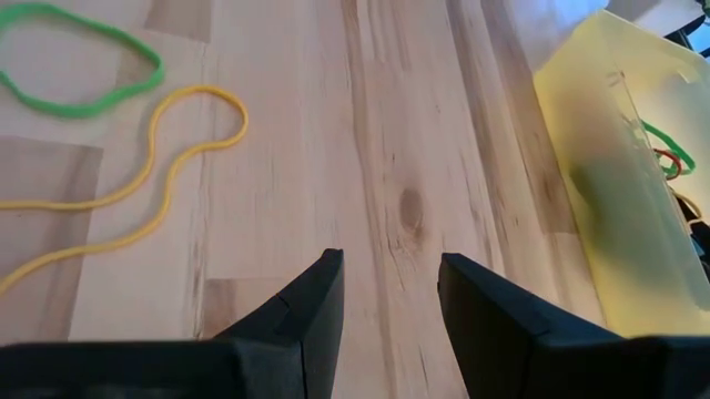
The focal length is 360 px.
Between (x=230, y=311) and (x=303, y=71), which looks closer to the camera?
(x=230, y=311)

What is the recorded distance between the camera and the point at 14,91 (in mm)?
145

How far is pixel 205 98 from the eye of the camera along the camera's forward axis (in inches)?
7.13

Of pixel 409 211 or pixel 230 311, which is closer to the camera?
pixel 230 311

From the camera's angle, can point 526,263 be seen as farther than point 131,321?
Yes

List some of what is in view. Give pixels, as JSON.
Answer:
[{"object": "long yellow band", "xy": [149, 166]}, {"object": "green band", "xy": [78, 78]}]

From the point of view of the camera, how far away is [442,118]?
10.00 inches

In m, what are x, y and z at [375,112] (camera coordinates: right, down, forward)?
(0.010, -0.056, 0.229)

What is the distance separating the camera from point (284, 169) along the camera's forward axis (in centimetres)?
18.6

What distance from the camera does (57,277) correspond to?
0.428 ft

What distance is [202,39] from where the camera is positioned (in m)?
0.193

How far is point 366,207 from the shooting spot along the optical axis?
0.655 feet

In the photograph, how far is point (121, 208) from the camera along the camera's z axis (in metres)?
0.147

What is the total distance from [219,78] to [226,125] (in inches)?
1.13

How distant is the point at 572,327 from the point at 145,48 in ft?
0.673

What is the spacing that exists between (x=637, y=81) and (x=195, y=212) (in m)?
0.426

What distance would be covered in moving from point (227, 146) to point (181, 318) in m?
0.082

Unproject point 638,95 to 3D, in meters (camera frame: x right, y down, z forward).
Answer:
(0.296, -0.112, 0.380)
